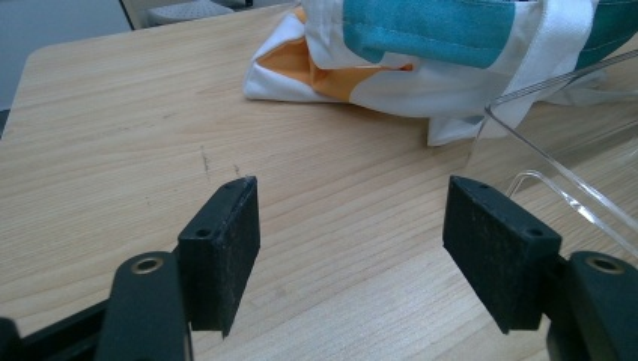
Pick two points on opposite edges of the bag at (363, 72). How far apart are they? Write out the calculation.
Physical size ~ 22.8 cm
Opposite edges: (247, 72), (565, 72)
Size in pixels = 565 - 247 = 318 px
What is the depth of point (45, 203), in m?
0.224
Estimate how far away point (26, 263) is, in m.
0.193
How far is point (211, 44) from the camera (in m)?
0.384
